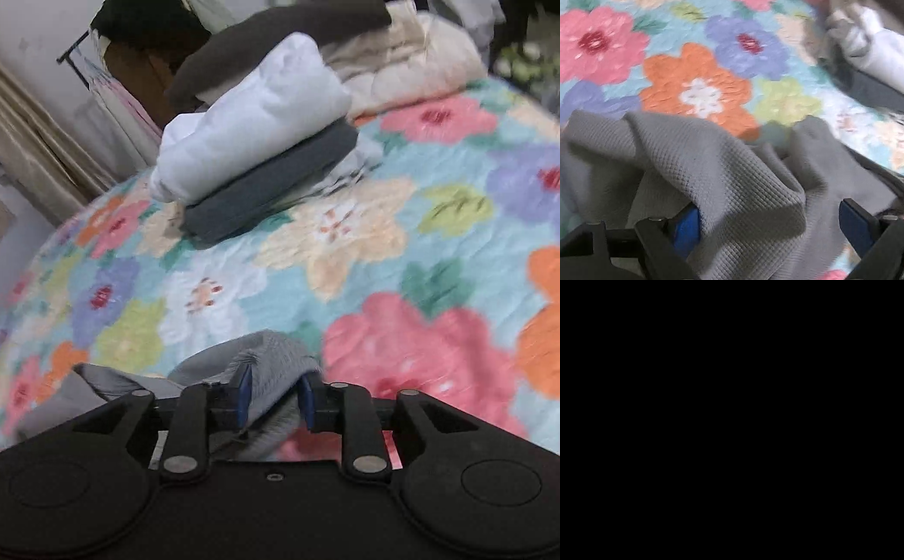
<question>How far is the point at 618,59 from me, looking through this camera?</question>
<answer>Around 35.0 centimeters</answer>
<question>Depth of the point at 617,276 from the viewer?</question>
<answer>Around 6.5 centimeters</answer>
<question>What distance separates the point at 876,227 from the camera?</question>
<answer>Around 9.8 centimeters</answer>
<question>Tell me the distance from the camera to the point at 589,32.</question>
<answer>Around 35.3 centimeters</answer>
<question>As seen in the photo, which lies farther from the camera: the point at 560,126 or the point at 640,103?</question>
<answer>The point at 640,103</answer>
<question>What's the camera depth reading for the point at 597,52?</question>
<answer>Around 34.1 centimeters</answer>
